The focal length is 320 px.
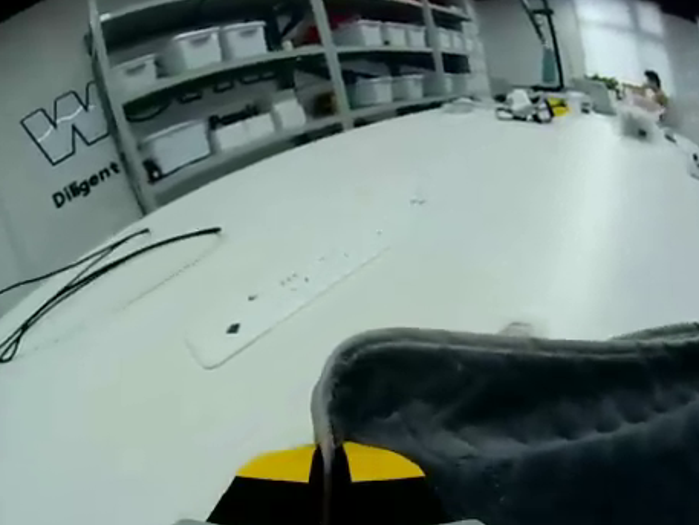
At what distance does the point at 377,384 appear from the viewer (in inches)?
4.88

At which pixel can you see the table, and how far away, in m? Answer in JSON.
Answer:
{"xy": [138, 410], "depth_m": 0.154}

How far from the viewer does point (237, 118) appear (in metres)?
2.351

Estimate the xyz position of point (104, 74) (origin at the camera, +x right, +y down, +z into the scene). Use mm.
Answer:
(-1222, -1045, 1114)

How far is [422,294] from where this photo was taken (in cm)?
20.5

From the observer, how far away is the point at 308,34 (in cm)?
242.4

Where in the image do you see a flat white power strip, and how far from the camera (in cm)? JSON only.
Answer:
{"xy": [291, 291], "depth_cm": 23.8}

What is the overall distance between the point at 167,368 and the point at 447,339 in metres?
0.178

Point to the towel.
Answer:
(597, 441)

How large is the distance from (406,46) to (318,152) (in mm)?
2691

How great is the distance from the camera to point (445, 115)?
3.371 feet

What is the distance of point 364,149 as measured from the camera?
0.659m

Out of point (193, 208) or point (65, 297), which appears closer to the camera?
point (65, 297)

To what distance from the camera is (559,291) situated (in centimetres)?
17.9

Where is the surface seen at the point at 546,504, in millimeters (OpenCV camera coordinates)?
(74, 82, 76)

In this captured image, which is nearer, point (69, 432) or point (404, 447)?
point (404, 447)

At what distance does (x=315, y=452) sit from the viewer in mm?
90

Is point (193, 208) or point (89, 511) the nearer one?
point (89, 511)

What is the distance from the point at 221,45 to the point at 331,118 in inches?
38.75

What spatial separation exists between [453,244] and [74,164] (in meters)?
2.441
